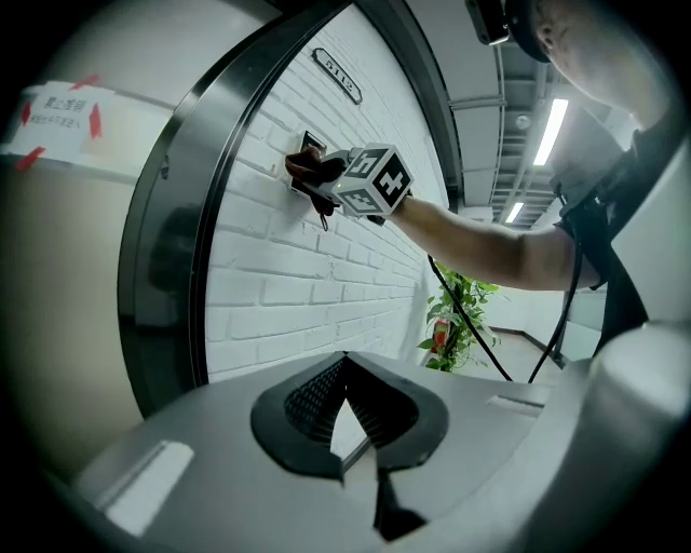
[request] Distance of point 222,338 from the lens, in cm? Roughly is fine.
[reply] 24 cm
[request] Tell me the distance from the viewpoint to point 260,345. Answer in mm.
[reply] 299 mm
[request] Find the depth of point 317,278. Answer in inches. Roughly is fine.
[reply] 16 in
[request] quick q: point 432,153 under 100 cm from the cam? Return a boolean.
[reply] False
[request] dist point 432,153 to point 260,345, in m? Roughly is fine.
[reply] 2.24 m
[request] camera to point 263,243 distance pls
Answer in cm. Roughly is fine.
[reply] 29 cm
